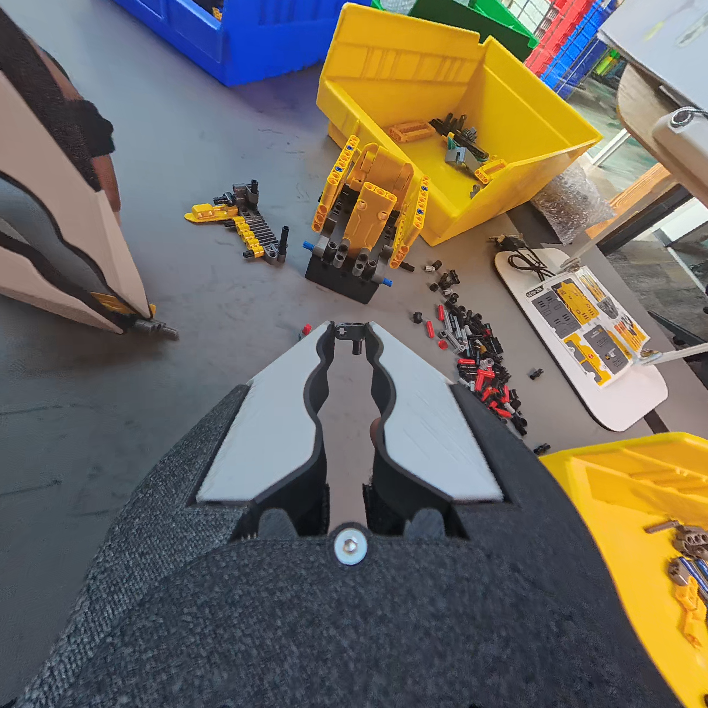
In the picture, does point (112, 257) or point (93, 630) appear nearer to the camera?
point (93, 630)

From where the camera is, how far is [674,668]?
198 millimetres

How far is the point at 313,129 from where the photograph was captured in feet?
1.12

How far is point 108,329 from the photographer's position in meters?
0.16

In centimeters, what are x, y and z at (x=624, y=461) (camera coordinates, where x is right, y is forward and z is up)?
(16.1, 17.7, -6.4)

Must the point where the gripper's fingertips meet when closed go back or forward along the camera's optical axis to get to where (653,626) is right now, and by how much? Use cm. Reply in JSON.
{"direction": "forward", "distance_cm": 5.4}

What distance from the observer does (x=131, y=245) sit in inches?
7.96

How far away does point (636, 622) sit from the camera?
0.665ft

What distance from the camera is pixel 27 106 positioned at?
0.11 metres

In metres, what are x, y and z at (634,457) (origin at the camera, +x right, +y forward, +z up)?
(0.160, 0.169, -0.059)

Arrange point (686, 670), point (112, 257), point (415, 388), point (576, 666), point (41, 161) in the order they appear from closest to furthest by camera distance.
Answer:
point (576, 666) → point (415, 388) → point (41, 161) → point (112, 257) → point (686, 670)

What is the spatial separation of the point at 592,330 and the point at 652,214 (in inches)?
70.52

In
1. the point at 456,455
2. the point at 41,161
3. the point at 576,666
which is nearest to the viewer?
the point at 576,666

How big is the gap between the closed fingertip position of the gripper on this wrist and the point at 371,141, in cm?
23.8

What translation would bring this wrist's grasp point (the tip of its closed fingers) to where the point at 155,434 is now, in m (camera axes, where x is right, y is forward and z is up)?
(-0.107, 0.007, -0.058)

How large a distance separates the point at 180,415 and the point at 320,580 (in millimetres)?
152

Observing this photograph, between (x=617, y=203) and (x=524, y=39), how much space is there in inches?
81.80

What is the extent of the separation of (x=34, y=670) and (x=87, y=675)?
13.8 centimetres

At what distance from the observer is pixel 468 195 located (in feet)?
1.29

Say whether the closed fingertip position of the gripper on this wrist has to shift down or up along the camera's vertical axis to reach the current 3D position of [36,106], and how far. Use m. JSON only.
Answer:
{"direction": "up", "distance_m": 0.077}

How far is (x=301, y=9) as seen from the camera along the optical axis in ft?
1.06

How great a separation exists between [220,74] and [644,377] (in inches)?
22.53

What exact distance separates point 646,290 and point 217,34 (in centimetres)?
295.3

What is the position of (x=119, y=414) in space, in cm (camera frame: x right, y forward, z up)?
(-12.5, 15.8, -3.2)

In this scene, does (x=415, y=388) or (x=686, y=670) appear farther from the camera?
(x=686, y=670)

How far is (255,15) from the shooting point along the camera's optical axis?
0.28 metres

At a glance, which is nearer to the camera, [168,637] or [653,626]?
[168,637]
